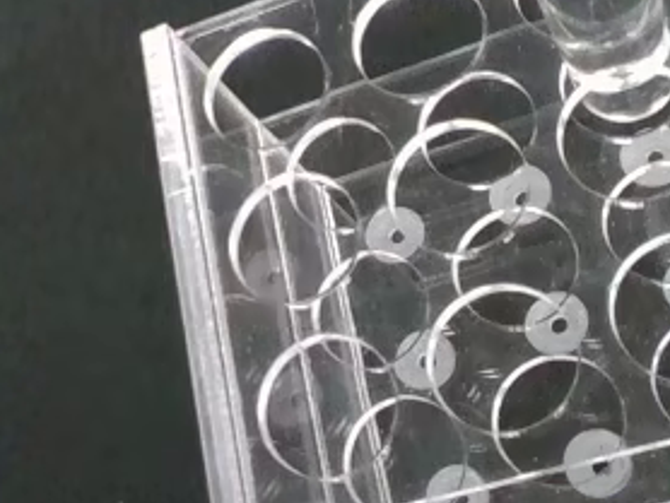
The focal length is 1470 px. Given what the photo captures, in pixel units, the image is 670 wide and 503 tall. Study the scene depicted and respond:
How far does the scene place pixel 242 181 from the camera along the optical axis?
8.93 inches

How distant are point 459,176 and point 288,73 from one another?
0.157ft

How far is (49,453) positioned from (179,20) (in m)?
0.095

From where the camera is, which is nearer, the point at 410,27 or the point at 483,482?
the point at 483,482

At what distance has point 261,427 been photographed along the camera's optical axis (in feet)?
0.663

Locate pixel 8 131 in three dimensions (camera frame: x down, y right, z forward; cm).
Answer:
(-2.6, -7.2, 31.8)

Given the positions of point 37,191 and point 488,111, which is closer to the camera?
point 488,111

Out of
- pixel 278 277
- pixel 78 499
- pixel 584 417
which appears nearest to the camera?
pixel 278 277

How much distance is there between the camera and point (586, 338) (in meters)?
0.257

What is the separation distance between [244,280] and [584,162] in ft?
0.260

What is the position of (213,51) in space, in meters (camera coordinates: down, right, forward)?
(-0.030, -0.018, 0.221)

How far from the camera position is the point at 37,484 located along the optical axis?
28.8cm

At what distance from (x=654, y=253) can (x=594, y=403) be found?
2.7 cm

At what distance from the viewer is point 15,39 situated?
0.325 meters

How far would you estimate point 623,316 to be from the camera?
25.6 cm

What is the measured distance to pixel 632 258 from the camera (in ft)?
0.846

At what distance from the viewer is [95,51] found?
0.317 m

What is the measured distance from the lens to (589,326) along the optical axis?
0.845 feet

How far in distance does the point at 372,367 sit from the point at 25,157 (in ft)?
0.316

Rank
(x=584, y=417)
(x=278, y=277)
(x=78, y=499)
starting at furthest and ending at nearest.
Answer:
(x=78, y=499) > (x=584, y=417) > (x=278, y=277)

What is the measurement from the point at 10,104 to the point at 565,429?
0.465 feet

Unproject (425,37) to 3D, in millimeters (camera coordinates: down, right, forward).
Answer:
(-42, 18, 285)

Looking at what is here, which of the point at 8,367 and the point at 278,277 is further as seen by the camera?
the point at 8,367
